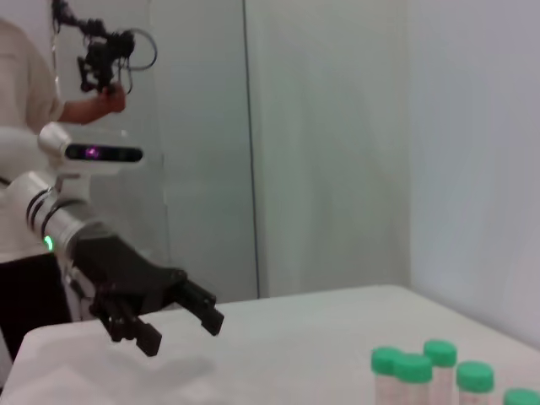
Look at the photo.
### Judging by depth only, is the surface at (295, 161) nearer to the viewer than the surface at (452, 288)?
no

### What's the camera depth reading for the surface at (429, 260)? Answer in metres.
Estimated at 0.85 meters.

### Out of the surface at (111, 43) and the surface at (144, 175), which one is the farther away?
Probably the surface at (144, 175).

